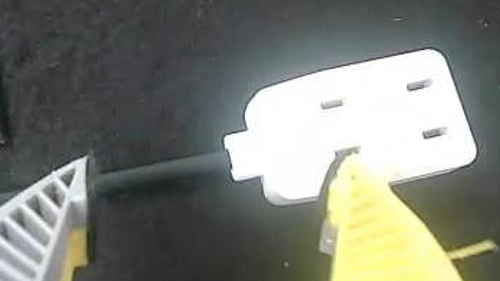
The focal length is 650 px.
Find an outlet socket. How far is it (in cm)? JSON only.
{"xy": [356, 125], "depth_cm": 15.1}
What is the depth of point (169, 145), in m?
0.166
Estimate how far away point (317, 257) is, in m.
0.159
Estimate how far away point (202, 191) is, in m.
0.162
